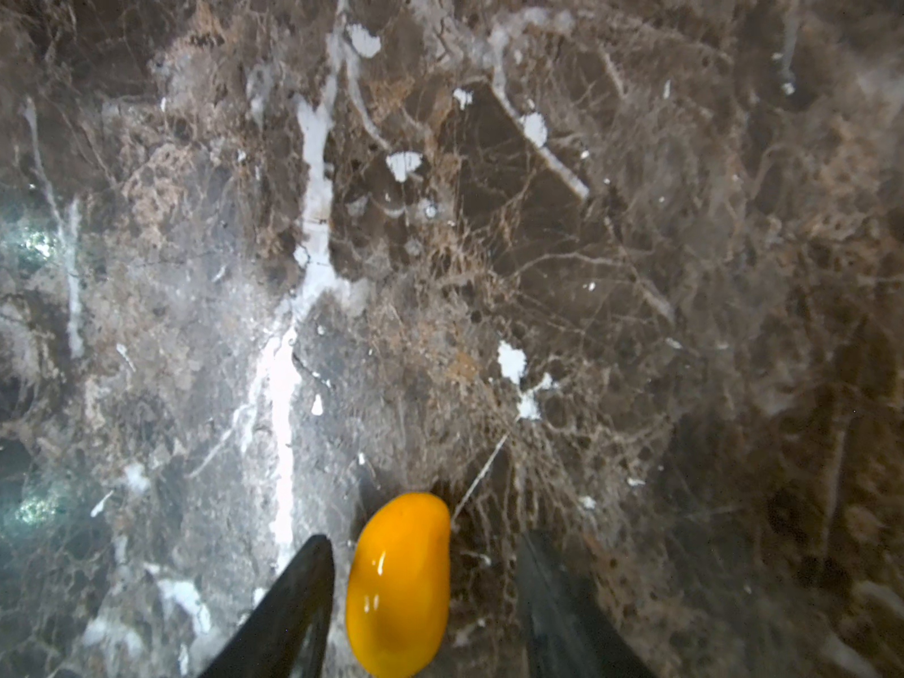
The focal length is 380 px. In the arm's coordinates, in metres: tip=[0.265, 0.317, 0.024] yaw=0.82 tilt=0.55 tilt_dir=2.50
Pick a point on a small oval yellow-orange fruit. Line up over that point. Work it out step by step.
Small oval yellow-orange fruit: at (397, 589)
Spot straight below the gripper: (421, 551)
Gap right in the image ~ -0.004 m
Gap up in the image ~ -0.006 m
Image right, in the arm's axes = (cos(yaw), sin(yaw)) = (cos(0.82), sin(0.82)) = (0.682, 0.731)
Image up, in the arm's axes = (-sin(yaw), cos(yaw)) = (-0.731, 0.682)
Move = gap right * image right + gap up * image up = -0.004 * (0.682, 0.731) + (-0.006) * (-0.731, 0.682) = (0.002, -0.007) m
New position = tip + move = (0.265, 0.317) + (0.002, -0.007) = (0.267, 0.310) m
Length of the move = sqrt(0.002**2 + (-0.007)**2) = 0.007 m
Lined up before moving (within 0.02 m)? 0.007 < 0.02, so yes
